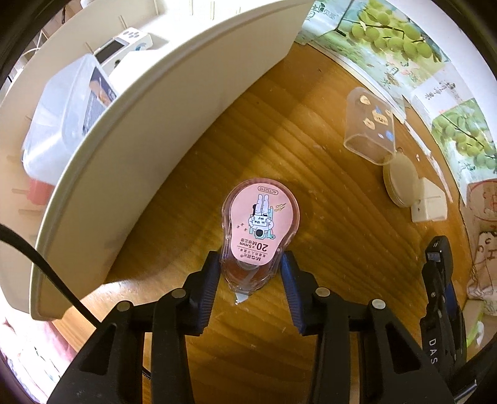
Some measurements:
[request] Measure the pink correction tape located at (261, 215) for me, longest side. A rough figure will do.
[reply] About 7 centimetres
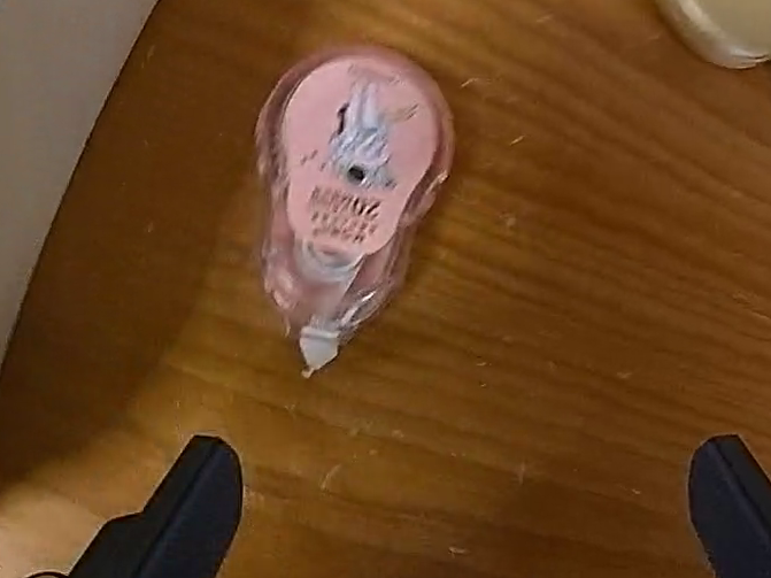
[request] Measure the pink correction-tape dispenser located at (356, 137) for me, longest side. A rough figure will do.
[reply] About 7 centimetres
